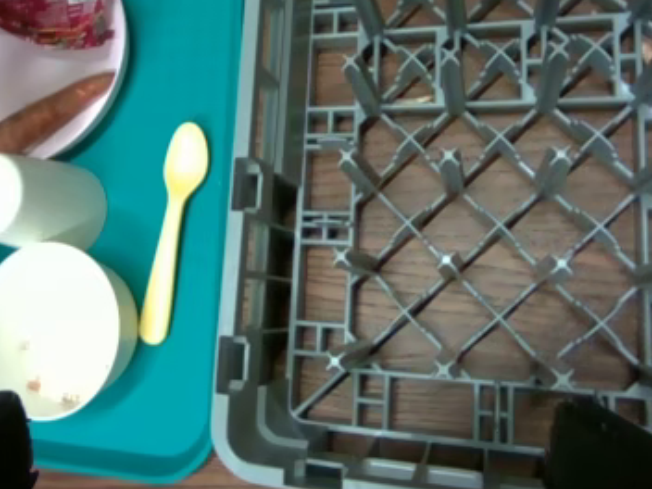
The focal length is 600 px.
Operator: Should a hand pushing the cup toward the gripper rest on its left side, camera's view?
[1] no
[2] yes
Robot: 2
Operator: A vertical line starts at the photo's centre and slides sideways. To cross the cup before reaching a side edge, which way should it slide, right or left?
[1] right
[2] left
Robot: 2
Operator: A puck slides from the grey dish rack @ 623,13 horizontally toward the left border of the image. Will it go over the image's central vertical line?
[1] no
[2] yes
Robot: 2
